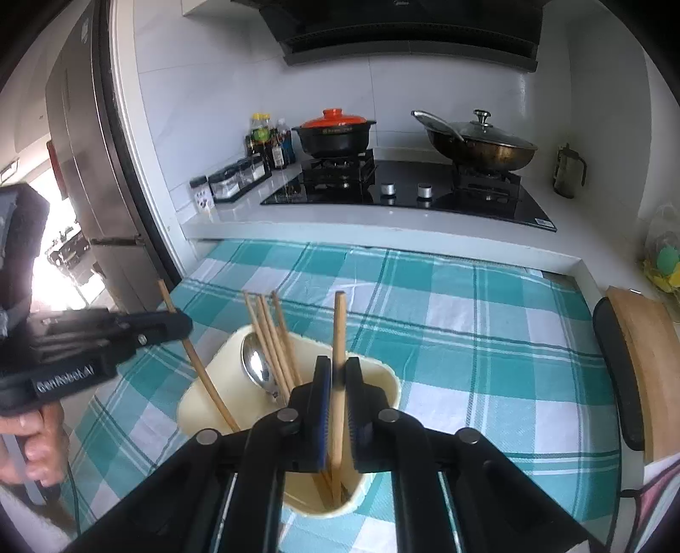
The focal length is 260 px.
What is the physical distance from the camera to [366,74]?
69.8cm

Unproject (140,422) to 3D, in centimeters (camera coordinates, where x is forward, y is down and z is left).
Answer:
(28.0, 19.7, 29.9)

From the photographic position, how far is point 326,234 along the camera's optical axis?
541 millimetres

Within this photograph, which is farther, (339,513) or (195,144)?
(195,144)

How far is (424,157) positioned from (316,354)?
90.1 centimetres

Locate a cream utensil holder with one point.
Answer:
(383, 383)

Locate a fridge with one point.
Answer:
[94,170]

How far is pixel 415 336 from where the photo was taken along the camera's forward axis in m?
0.359

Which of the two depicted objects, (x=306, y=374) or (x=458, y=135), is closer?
(x=306, y=374)

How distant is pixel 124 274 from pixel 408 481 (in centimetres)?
135.8

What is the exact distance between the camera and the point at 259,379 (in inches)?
9.34

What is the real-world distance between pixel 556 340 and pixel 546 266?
7.14 inches

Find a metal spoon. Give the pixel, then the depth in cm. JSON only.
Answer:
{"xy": [255, 366], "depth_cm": 23.8}

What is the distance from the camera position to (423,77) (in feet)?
2.110

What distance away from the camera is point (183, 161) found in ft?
2.017

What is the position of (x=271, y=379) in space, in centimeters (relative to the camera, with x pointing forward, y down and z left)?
(23.6, 8.2, 6.1)

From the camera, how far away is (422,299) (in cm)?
41.1

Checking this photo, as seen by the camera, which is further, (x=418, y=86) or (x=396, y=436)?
(x=418, y=86)

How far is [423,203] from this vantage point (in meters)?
0.545

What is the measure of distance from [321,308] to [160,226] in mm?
555
